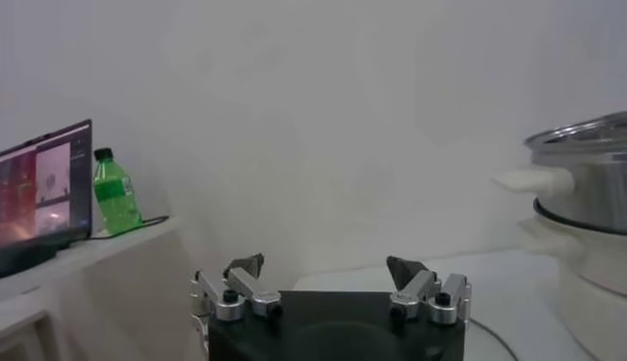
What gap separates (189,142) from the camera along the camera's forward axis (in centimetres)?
79.0

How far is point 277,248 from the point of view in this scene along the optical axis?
0.757 metres

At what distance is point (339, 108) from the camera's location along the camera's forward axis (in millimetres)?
662

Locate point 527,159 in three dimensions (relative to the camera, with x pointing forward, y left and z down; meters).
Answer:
(0.572, -0.380, -0.041)

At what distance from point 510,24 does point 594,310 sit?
47.1 cm

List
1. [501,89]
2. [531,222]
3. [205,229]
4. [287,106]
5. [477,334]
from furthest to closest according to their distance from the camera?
[205,229] > [287,106] > [501,89] > [477,334] > [531,222]

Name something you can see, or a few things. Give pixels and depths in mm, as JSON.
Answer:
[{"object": "green bottle", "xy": [115, 192], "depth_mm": 611}, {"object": "screen", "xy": [44, 192], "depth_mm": 738}]

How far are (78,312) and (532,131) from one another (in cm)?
134.8

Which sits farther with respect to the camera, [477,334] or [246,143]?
[246,143]

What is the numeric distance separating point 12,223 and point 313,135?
76.4cm

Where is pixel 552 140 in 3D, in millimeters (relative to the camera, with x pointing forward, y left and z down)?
(371, -276, -48)

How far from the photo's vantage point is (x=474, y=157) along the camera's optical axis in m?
0.597

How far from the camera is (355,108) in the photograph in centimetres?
65.2

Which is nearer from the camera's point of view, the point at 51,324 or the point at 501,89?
the point at 501,89

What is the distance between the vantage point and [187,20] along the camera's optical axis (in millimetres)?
741

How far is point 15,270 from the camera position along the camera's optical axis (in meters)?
0.452

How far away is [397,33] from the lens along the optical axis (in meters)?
0.606

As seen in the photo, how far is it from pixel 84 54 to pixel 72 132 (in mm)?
275
